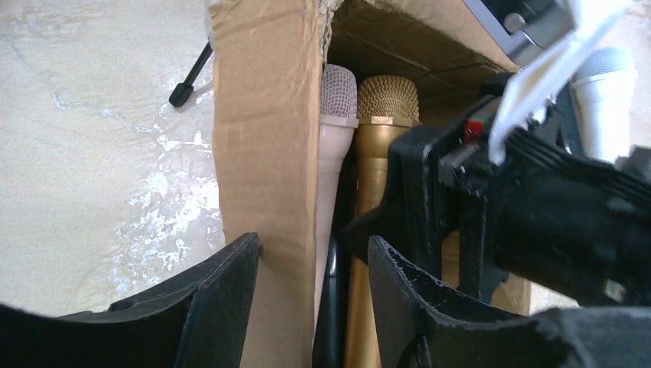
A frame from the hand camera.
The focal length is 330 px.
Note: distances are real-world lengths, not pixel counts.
Point [580, 174] from point [526, 185], distance? Use a full sentence.
distance from point [580, 174] to point [526, 185] is roughly 1.8 cm
how far between point [24, 169] and point [404, 320]
Use a full sentence.
The real-world distance between point [24, 169] and point [404, 320] is approximately 32.3 cm.
Can you tell how far point [580, 174] is from the camera? Use a full sentence.
From where the picture was taken, point [580, 174] is about 11.9 cm away.
